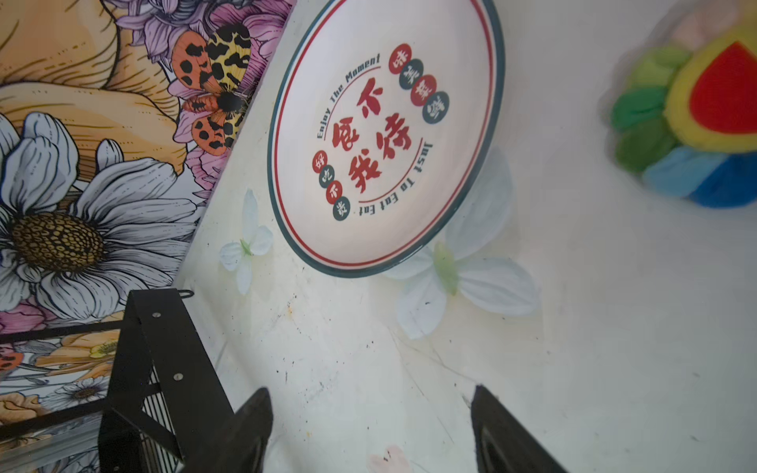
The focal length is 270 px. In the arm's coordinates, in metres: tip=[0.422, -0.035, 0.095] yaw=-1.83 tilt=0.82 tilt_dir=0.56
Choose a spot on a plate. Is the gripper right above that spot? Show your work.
Plate: pixel (390, 97)
Where the gripper would land: (454, 345)
Offset right in the picture: about -0.044 m
Offset up in the picture: about 0.161 m
Picture right, in the arm's axes = (cos(yaw), sin(yaw)) = (cos(-1.83), sin(-1.83)) = (-0.256, -0.967)
Picture up, in the arm's axes = (-sin(yaw), cos(yaw)) = (0.967, -0.256)
Move = offset right * picture right + offset up * picture up = -0.044 * (-0.256, -0.967) + 0.161 * (0.967, -0.256) = (0.167, 0.001) m
New position = tip + move = (0.422, -0.035) + (0.167, 0.001) = (0.589, -0.034) m
Length of the move = sqrt(0.167^2 + 0.001^2) = 0.167 m
Lined up (within 0.02 m)? 0.167 >= 0.02, so no
